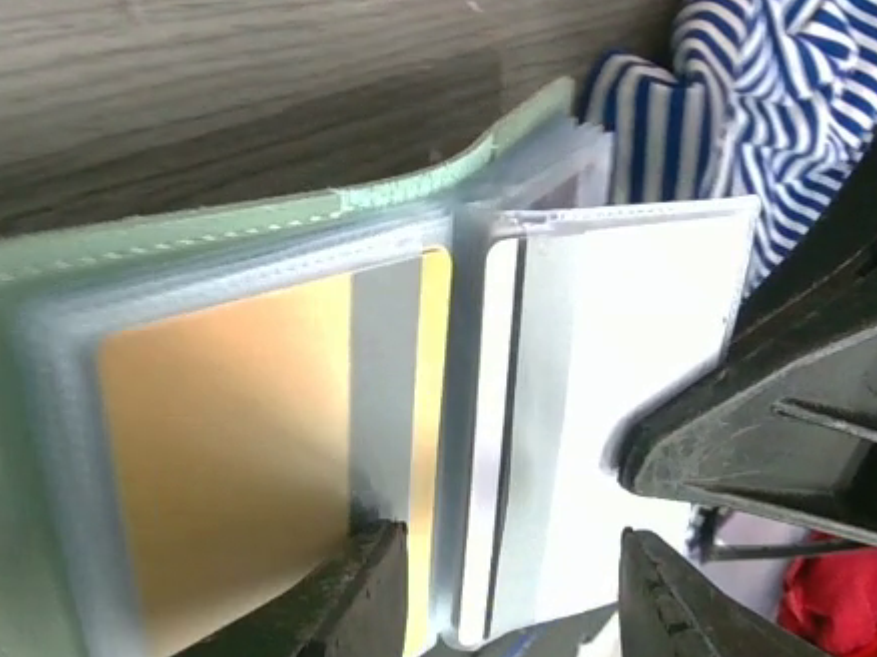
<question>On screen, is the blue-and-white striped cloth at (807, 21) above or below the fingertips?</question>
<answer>above</answer>
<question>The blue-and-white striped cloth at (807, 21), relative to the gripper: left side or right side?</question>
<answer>right</answer>
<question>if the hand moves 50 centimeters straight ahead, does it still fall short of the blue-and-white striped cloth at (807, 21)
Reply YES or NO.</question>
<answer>NO</answer>
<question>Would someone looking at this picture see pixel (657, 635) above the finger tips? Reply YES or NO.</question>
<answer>NO</answer>
